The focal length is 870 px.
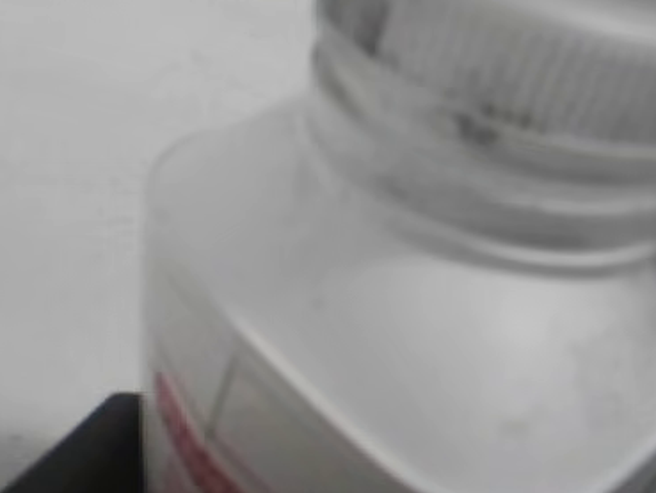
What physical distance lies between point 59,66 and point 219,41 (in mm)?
58

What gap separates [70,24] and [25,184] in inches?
3.57

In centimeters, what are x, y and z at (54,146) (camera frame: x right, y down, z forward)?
(-7.4, -2.7, 24.3)

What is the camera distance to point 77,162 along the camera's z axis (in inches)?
9.43

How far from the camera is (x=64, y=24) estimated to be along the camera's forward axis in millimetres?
296

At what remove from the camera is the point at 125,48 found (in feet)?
0.96

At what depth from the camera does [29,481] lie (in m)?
0.10

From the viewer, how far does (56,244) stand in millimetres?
214

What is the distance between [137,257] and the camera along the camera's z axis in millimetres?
216

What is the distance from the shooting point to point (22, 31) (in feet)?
0.94

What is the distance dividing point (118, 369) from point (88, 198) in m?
0.06

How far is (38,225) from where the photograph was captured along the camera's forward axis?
21.8 cm

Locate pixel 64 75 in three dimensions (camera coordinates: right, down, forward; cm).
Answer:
(-8.0, -5.2, 27.1)

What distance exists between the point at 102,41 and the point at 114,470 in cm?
21.3

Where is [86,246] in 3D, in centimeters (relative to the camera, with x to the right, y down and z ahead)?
(-5.8, 0.0, 21.5)

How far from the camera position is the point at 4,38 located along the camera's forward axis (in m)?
0.28
